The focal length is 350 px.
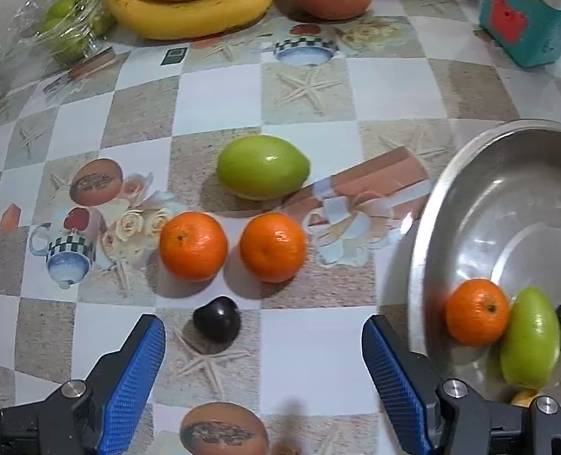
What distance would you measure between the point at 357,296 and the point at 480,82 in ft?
0.643

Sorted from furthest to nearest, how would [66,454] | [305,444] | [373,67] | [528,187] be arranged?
1. [373,67]
2. [528,187]
3. [305,444]
4. [66,454]

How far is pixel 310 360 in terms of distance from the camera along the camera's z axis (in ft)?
0.594

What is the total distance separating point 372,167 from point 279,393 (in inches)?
5.81

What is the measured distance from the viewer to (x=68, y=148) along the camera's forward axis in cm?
25.5

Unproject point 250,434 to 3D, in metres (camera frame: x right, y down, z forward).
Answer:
(-0.016, 0.117, 0.170)

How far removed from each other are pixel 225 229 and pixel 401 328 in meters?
0.121

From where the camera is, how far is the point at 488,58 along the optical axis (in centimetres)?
23.3

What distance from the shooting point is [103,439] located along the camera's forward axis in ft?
0.190

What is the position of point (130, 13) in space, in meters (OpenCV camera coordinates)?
(-0.138, -0.203, 0.257)

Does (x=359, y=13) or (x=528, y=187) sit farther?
(x=359, y=13)

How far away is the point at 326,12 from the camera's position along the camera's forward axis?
9.68 inches

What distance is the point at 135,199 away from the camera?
230 mm

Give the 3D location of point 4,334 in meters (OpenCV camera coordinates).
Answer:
(-0.226, 0.089, 0.208)

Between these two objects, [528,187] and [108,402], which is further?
[528,187]

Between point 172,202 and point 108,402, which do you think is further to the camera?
point 172,202

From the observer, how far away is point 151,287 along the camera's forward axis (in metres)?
0.207

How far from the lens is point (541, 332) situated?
0.136 m

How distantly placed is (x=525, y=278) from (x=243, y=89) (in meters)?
0.237

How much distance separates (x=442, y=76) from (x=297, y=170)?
0.149 m

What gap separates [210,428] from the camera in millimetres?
173

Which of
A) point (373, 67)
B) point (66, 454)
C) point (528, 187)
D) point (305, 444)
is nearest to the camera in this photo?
point (66, 454)

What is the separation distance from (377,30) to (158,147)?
206 millimetres
